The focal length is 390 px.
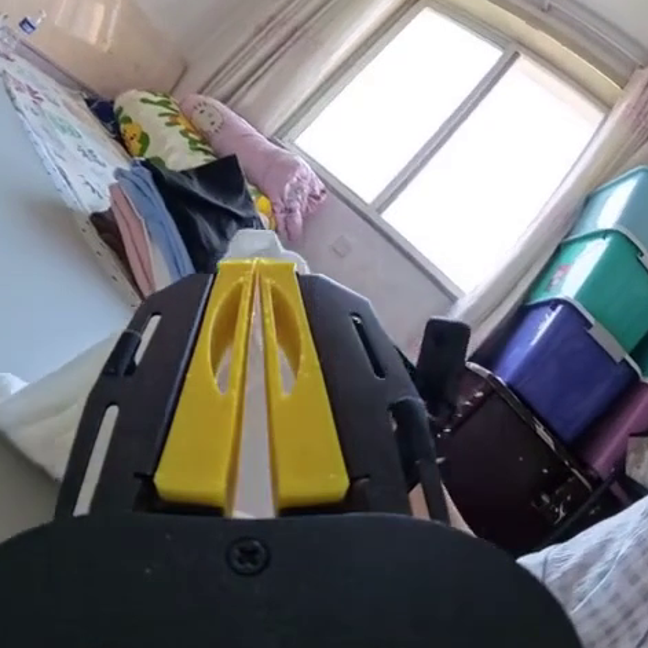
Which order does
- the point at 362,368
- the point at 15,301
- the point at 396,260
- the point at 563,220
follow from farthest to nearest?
the point at 396,260 > the point at 563,220 > the point at 15,301 > the point at 362,368

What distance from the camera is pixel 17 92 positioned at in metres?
0.759

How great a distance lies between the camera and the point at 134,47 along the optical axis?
1.689 meters

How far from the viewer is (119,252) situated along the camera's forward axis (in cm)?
60.7

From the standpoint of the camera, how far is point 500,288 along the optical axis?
157.1 centimetres

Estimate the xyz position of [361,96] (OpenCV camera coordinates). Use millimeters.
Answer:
(272, -1381, 2122)

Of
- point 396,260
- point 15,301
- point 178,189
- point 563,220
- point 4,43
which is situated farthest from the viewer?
point 396,260

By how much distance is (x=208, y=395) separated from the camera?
79 millimetres

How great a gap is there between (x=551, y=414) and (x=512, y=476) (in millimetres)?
226

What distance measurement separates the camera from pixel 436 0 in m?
1.984

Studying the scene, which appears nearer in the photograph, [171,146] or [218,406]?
[218,406]

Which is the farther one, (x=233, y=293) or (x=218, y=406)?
(x=233, y=293)

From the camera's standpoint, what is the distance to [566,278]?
4.222ft

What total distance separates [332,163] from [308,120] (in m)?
0.338

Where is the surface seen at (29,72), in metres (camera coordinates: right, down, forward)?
(-1.182, -0.991, 1.028)

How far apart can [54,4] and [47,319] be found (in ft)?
6.442

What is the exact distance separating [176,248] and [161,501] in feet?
1.975

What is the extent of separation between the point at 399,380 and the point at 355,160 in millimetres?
2248

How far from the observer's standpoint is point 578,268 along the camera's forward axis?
1.240 metres

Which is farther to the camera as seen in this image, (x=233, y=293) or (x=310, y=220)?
(x=310, y=220)

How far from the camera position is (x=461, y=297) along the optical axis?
5.838 ft

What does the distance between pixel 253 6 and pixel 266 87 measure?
2.549 feet

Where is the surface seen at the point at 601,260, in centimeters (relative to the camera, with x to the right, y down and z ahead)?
(94.8, -16.7, 112.8)
